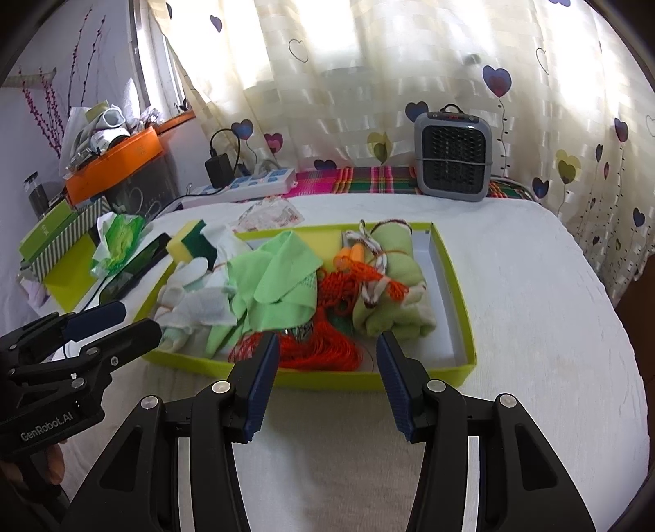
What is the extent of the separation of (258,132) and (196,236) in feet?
1.096

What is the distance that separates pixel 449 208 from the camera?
0.310 metres

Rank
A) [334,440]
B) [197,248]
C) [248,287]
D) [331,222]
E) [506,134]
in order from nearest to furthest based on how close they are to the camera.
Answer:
[334,440]
[248,287]
[197,248]
[331,222]
[506,134]

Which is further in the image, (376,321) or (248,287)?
(248,287)

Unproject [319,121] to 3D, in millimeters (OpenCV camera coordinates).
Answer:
(-11, -290, 416)

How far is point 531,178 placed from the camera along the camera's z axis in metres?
0.343

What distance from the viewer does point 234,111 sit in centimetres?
39.7

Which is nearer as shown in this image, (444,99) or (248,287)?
(248,287)

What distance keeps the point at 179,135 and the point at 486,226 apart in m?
0.677

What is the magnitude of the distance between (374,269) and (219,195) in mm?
401

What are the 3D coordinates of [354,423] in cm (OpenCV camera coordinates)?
(1.8, 9.3, 13.7)

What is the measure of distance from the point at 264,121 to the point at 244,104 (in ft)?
0.192

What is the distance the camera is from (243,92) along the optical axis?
0.385 m

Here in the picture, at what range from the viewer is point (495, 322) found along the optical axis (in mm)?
169

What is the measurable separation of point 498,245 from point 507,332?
117 mm

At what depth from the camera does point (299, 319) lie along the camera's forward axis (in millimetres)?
182

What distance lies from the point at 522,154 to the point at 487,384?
461 mm

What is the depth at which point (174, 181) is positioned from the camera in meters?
0.574

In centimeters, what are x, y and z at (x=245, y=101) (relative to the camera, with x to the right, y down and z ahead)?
(-16.0, -34.4, 39.7)

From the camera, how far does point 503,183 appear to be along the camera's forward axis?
14.91 inches

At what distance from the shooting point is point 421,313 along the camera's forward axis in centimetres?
14.7

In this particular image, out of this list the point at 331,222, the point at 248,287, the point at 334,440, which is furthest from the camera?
the point at 331,222

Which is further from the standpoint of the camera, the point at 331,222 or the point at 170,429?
the point at 331,222
